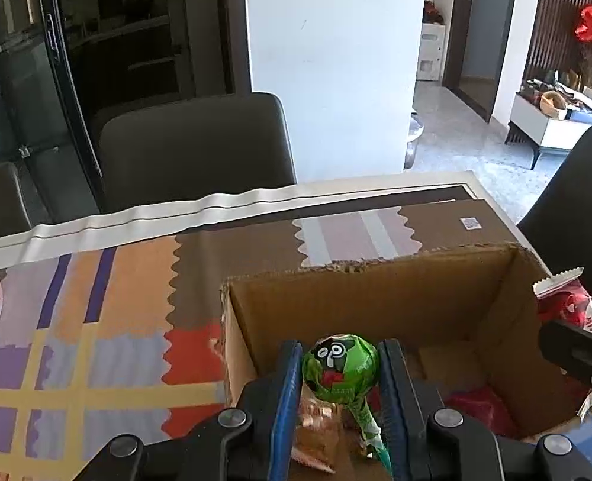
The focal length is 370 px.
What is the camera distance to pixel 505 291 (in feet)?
0.913

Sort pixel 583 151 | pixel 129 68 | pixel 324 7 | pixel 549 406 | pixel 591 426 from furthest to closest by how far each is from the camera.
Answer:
pixel 129 68 > pixel 324 7 > pixel 583 151 > pixel 591 426 > pixel 549 406

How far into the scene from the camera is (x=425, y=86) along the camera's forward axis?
3.121 metres

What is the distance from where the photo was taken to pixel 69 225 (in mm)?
562

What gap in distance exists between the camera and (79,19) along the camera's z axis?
2.589 meters

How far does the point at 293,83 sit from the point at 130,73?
2.392 m

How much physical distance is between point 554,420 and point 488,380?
10.5 cm

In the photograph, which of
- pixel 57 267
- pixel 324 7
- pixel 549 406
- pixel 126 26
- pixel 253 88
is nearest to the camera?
pixel 549 406

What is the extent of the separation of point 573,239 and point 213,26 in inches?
51.88

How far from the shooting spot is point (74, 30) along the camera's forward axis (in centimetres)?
259.0

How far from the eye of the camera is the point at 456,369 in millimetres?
324

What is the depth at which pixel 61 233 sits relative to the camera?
548 mm

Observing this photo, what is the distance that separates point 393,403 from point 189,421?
0.977ft

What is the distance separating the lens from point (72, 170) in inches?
58.45

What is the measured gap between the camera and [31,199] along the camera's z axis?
148.8cm

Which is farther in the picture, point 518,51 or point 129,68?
point 129,68

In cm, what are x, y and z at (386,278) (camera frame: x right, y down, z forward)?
(6.5, 2.8, 25.6)

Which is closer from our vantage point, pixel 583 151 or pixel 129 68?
pixel 583 151

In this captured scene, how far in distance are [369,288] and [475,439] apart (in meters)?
0.200

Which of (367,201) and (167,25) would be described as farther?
(167,25)

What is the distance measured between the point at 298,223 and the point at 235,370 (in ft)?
1.073

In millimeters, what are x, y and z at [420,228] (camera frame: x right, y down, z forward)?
(179, -19, 503)

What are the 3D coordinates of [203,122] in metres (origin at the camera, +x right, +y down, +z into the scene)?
(-0.176, -0.219, 0.639)
